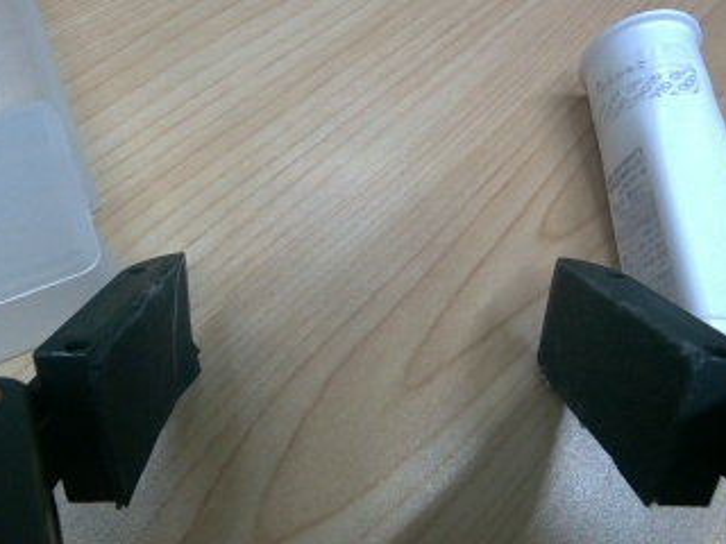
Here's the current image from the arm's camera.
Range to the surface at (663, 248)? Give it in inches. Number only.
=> 3.9
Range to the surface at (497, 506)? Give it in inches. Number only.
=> 3.6
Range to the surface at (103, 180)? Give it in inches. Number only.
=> 4.7
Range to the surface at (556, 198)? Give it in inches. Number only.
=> 5.0
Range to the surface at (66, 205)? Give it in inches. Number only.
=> 4.4
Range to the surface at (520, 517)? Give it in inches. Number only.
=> 3.6
